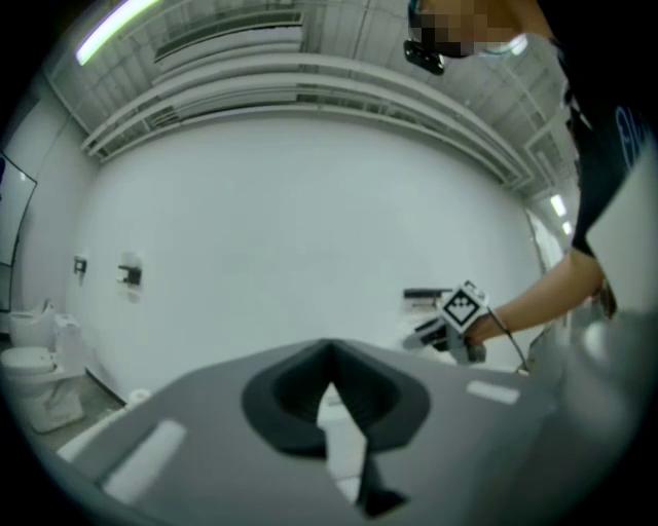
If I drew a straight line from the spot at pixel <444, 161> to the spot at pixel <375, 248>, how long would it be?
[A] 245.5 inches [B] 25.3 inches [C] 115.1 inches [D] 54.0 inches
[D]
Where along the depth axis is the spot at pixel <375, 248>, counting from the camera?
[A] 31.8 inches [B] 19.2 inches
[A]
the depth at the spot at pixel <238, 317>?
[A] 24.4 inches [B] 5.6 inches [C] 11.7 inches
[A]
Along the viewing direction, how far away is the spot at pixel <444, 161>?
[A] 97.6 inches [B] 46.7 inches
[B]
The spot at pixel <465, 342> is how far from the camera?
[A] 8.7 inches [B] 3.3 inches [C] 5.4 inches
[A]
